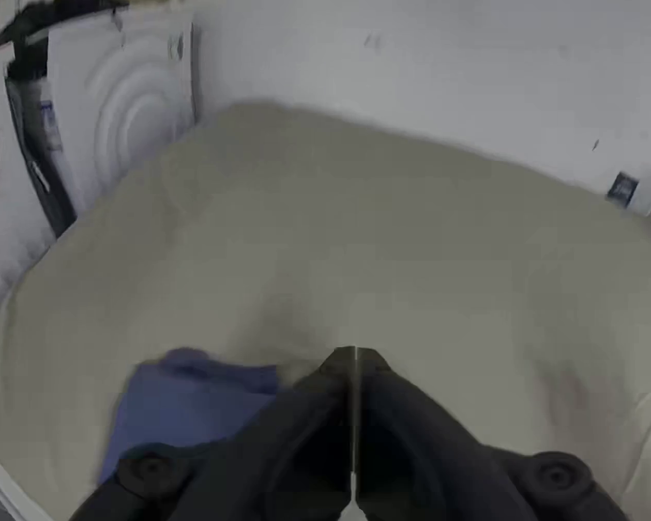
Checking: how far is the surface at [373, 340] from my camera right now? Roughly 35.4 centimeters
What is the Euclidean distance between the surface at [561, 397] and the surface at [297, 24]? Roughly 114.0 centimeters
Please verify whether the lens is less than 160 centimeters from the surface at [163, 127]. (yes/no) Yes
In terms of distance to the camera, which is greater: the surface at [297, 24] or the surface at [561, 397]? The surface at [297, 24]
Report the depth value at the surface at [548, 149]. Roughly 83.9 centimeters
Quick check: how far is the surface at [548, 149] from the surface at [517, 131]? Roughly 16.4 centimeters
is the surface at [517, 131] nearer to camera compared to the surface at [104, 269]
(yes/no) No
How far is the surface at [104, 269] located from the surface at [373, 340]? Roughly 39.5 centimeters
